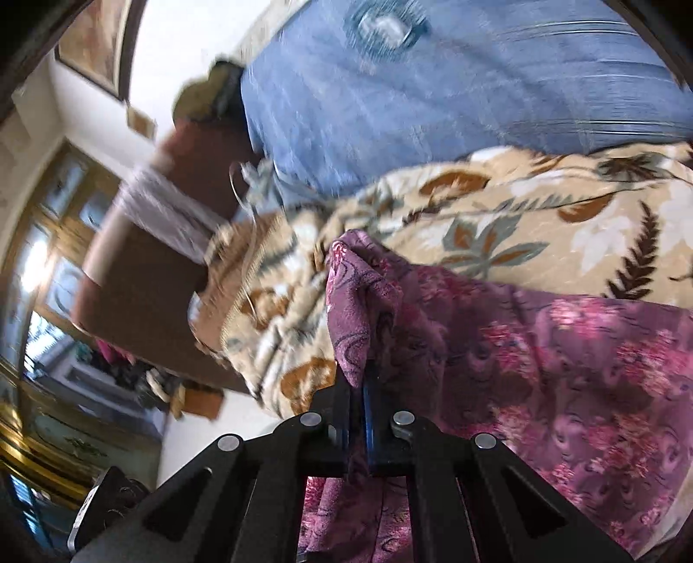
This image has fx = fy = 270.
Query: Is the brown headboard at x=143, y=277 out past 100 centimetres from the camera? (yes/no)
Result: no
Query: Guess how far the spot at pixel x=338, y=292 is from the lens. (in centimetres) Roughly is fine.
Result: Estimated at 12 centimetres.
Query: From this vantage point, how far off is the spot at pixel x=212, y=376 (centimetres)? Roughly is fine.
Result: The spot at pixel x=212, y=376 sits about 73 centimetres away.
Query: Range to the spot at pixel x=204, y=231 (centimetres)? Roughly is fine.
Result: 67 centimetres, roughly.
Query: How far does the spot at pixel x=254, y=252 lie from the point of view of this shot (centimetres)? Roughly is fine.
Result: Estimated at 58 centimetres.
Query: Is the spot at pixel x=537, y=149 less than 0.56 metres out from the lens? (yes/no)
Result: yes
